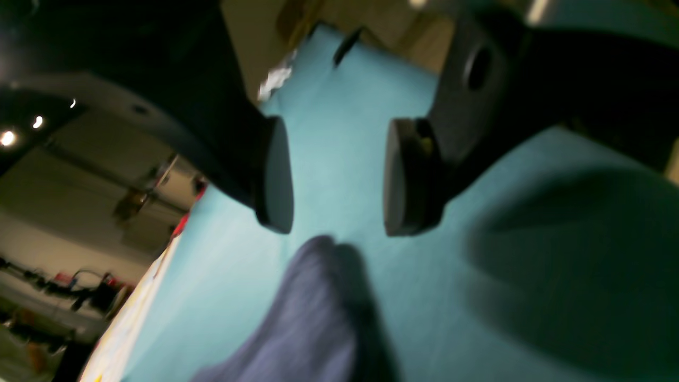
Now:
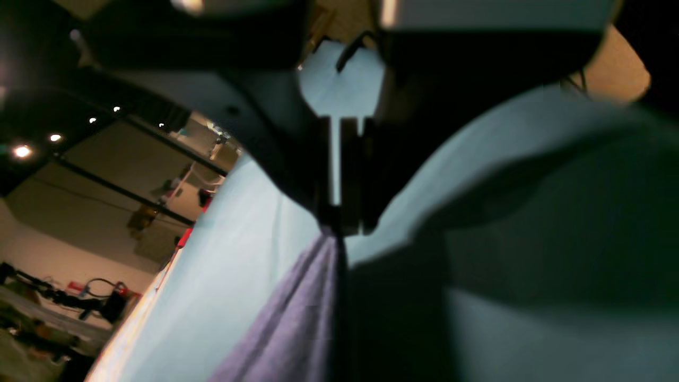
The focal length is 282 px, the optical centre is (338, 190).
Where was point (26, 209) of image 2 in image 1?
[10, 199]
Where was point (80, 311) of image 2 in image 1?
[71, 302]
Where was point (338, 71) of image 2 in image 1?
[335, 65]
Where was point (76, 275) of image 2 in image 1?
[63, 266]
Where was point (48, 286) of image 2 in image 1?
[39, 278]
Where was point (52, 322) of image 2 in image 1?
[46, 314]
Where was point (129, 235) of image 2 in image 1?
[114, 224]
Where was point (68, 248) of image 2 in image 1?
[53, 238]
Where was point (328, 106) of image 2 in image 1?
[323, 105]
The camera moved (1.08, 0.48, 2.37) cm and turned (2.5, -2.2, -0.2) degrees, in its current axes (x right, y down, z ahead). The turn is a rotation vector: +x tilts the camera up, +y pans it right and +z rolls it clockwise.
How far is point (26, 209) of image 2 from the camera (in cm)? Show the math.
Same point in image 1: (10, 199)
Lens distortion: too large to triangulate
Depth ≈ 286.6 cm
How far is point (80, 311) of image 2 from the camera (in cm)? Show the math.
Same point in image 1: (71, 302)
Lens distortion: small
Corrected for the turn = (71, 302) rotated by (-2.5, 2.2, 0.2) degrees = (86, 311)
Shift in x = 86 - 80 = 6 px, too small to triangulate
Depth ≈ 135.6 cm
